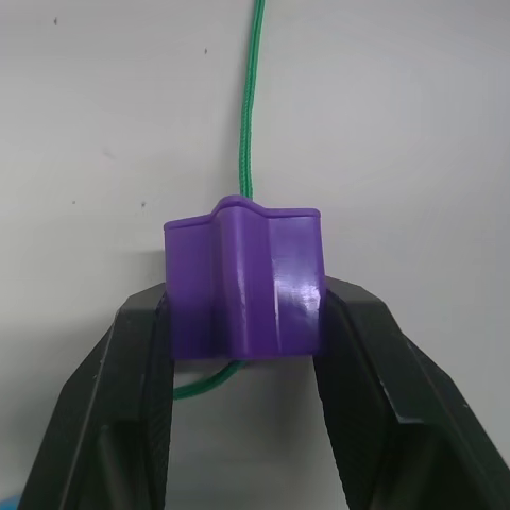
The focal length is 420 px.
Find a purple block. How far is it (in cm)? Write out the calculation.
Pixel: (243, 262)
Opposite edges: (243, 197), (247, 358)
Span in the image = √((247 − 243)² + (358 − 197)²) = 161 px
Actual span ≈ 3.0 cm
Depth = focal length × actual span ÷ span in the image = 420 × 3.0 ÷ 161 = 7.8 cm
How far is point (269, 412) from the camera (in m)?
0.089
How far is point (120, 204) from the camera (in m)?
0.111
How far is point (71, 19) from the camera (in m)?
0.125
